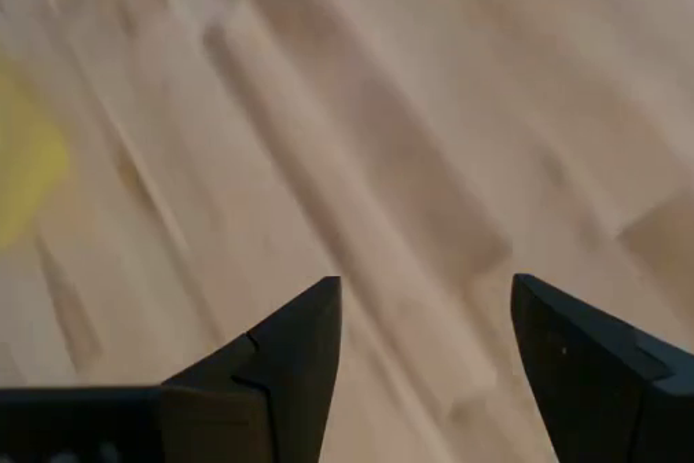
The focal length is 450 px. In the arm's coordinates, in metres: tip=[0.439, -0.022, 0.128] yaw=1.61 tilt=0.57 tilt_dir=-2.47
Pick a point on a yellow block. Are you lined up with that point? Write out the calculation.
Yellow block: pixel (6, 162)
Where the gripper would land: (499, 274)
Gap right in the picture ≈ -0.307 m
Gap up in the picture ≈ 0.070 m
Picture right, in the arm's axes = (cos(yaw), sin(yaw)) = (cos(1.61), sin(1.61)) = (-0.039, 0.999)
Picture up, in the arm's axes = (-sin(yaw), cos(yaw)) = (-0.999, -0.039)
Move = gap right · picture right + gap up · picture up = -0.307 · (-0.039, 0.999) + 0.070 · (-0.999, -0.039) = (-0.058, -0.309) m
New position = tip + move = (0.439, -0.022) + (-0.058, -0.309) = (0.381, -0.331) m
Distance to move = √((-0.058)² + (-0.309)²) = 0.314 m
Lined up (within 0.02 m)? 0.314 ≥ 0.02, so no
